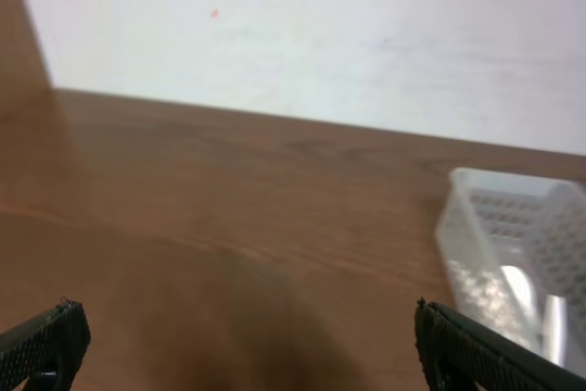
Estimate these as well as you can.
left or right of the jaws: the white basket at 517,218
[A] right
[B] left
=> [A] right
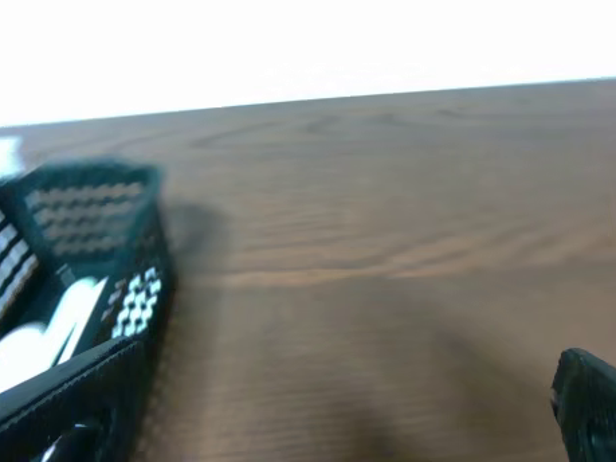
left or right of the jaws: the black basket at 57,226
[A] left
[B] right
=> [A] left
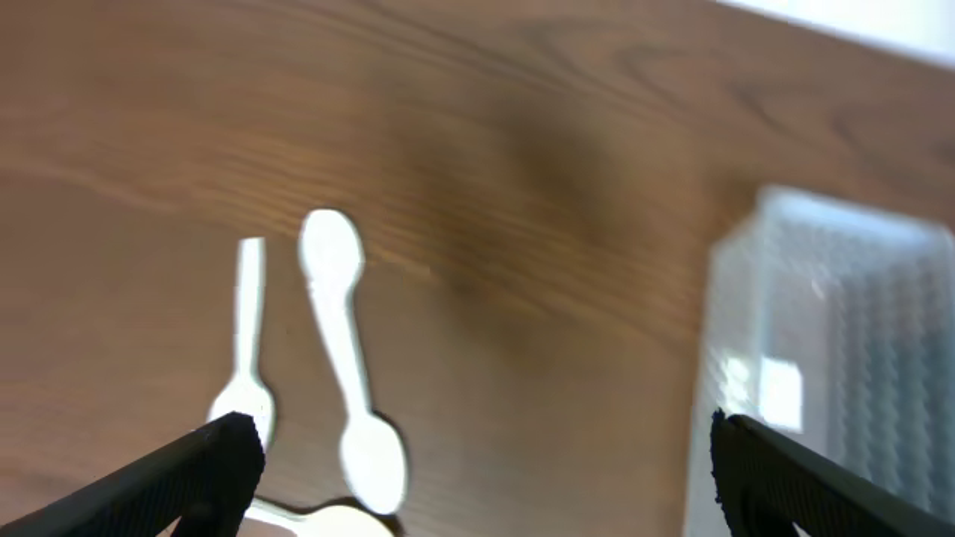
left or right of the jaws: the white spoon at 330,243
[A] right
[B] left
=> [B] left
